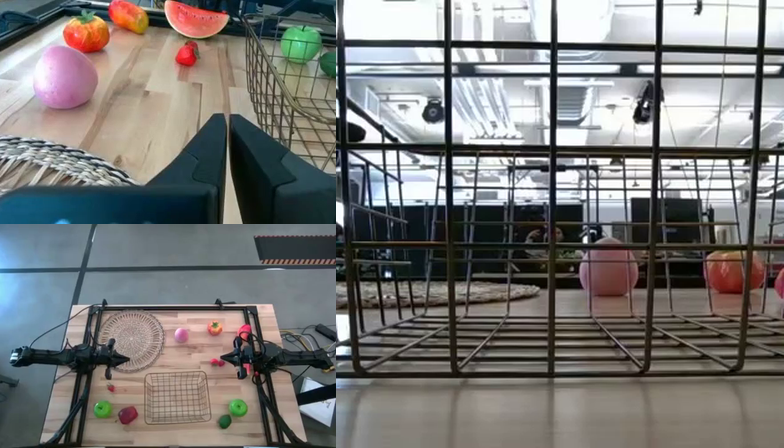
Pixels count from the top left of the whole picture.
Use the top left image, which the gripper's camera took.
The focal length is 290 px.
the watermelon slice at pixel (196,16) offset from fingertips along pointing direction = 406 millimetres.
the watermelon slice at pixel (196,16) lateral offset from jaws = Left by 20 millimetres.
